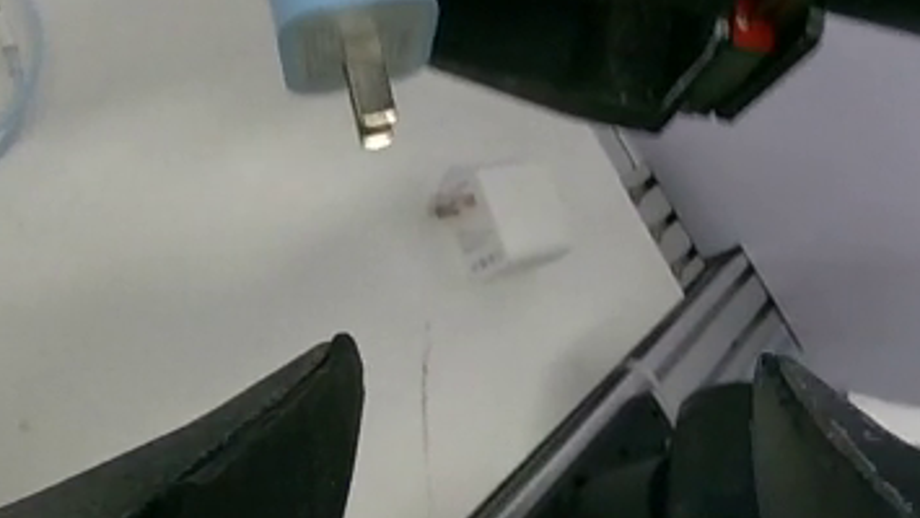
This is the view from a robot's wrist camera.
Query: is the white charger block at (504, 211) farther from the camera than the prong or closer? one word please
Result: farther
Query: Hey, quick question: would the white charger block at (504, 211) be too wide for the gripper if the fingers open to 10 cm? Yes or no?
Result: no
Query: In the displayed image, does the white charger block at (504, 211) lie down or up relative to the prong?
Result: down
